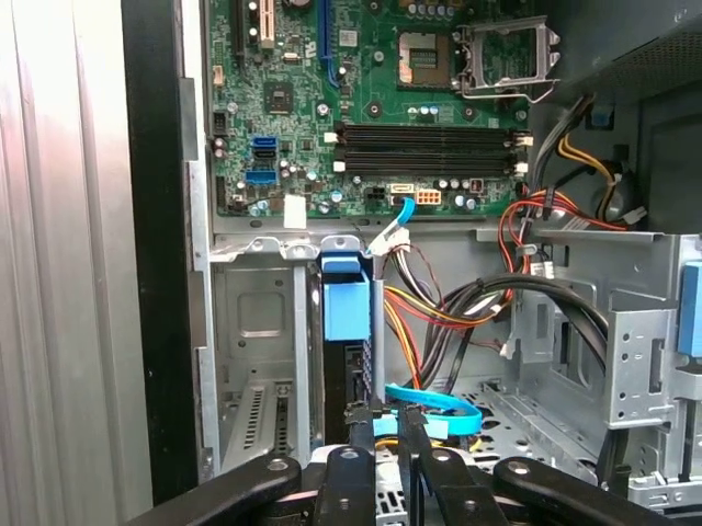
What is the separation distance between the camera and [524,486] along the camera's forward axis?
9.6 cm

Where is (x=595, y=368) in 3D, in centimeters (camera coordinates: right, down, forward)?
(16.3, 6.7, 28.7)

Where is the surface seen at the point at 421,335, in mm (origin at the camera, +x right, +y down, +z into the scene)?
(60, 57, 370)

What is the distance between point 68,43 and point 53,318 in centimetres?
20.9

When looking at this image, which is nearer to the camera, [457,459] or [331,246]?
[457,459]

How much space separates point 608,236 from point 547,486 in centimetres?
21.2

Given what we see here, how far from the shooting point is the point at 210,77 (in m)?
0.320

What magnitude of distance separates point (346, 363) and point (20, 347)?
28.7cm

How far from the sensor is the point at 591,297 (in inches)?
11.13

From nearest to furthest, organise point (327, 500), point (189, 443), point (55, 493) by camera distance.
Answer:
point (327, 500), point (189, 443), point (55, 493)

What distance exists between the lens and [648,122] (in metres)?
0.373

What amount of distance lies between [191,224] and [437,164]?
22.2cm

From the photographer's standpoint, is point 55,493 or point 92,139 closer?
point 92,139

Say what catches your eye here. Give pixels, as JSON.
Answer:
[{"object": "thin blue cable", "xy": [439, 403]}]

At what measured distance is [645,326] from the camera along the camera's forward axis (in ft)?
0.722

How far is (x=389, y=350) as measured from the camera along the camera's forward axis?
0.373 metres

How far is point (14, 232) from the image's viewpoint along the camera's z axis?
0.328 metres

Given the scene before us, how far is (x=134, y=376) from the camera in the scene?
35.1cm
